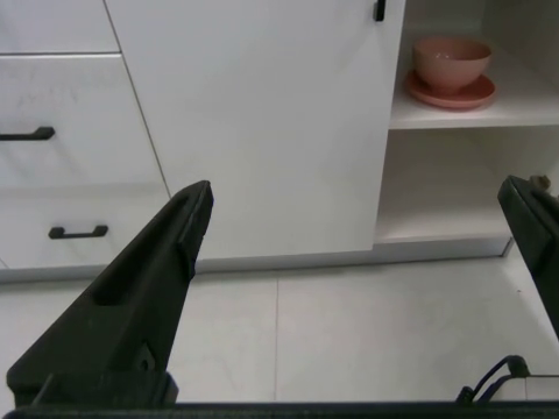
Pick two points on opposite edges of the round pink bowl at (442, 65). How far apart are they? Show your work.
True size ≈ 12.9 cm
Edge pixels: (414, 65), (487, 65)
Size in the image = 487 − 414 = 73 px
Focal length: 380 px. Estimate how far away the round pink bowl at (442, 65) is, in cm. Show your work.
Depth = focal length × true size ÷ size in the image = 380 × 12.9 ÷ 73 = 67.2 cm
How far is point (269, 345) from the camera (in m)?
0.778
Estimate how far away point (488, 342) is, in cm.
80.2
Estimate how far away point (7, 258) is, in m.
0.766
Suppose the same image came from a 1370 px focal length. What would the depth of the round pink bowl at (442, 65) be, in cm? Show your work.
Depth = focal length × true size ÷ size in the image = 1370 × 12.9 ÷ 73 = 242.1 cm
